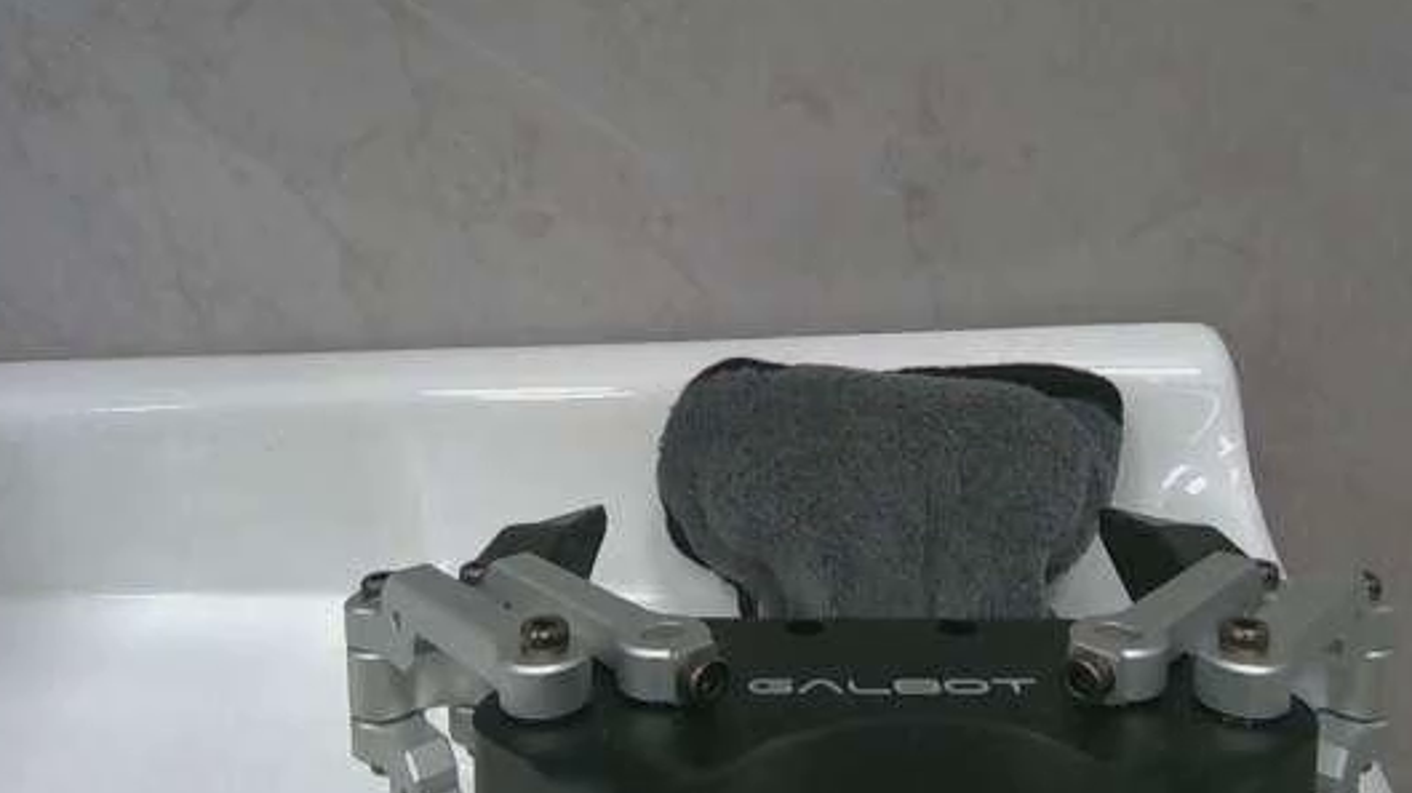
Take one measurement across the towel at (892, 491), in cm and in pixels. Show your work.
Physical size ≈ 10.4 cm
Opposite edges: (657, 487), (1110, 496)
Size in the image = sqrt((1110 - 657)^2 + (496 - 487)^2) = 453 px
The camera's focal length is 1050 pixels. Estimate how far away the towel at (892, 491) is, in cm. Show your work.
Distance from the camera = focal length * physical size / size in the image = 1050 * 10.4 / 453 = 24.1 cm
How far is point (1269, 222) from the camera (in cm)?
27.5
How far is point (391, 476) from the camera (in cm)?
28.4
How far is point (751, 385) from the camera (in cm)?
24.9
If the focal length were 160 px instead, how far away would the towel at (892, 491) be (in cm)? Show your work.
Distance from the camera = focal length * physical size / size in the image = 160 * 10.4 / 453 = 3.7 cm
